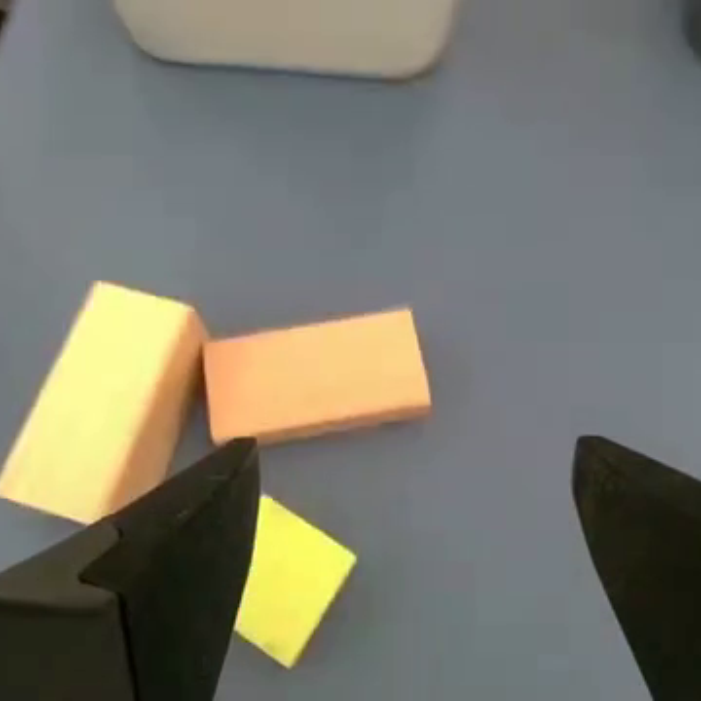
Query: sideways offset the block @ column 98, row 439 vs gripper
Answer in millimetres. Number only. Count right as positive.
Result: -72
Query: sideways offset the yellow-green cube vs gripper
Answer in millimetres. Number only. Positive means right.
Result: -23
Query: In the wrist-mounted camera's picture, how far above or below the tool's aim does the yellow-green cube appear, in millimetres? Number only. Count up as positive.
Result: -46
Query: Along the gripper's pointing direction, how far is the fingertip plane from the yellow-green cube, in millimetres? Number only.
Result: 31
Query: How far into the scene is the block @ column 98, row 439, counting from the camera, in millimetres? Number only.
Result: 152
